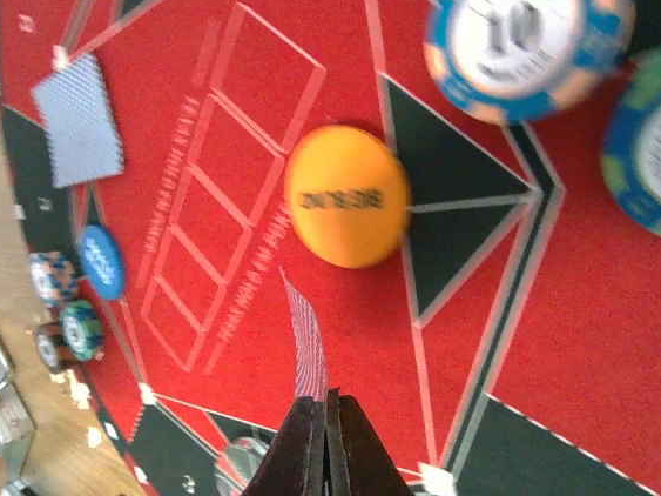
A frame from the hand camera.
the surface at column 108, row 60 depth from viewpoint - 233 millimetres
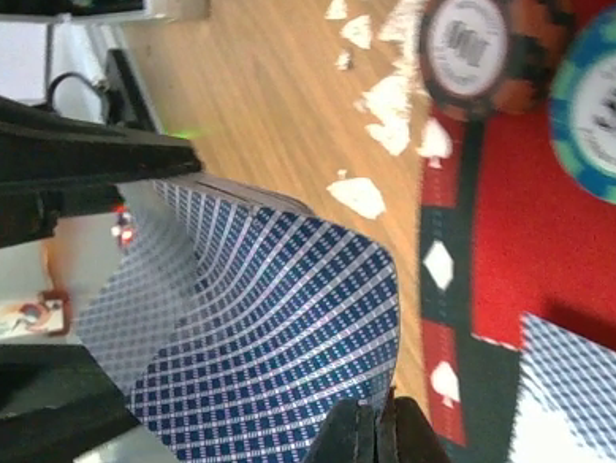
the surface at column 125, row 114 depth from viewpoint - 481 millimetres
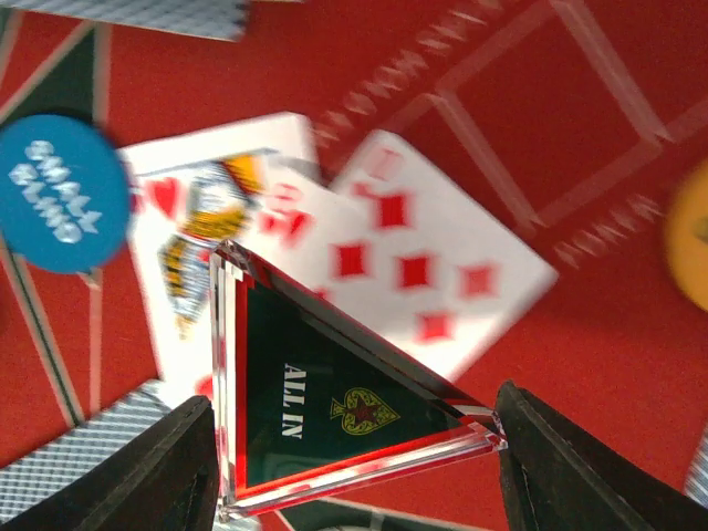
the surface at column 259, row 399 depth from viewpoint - 86 millimetres
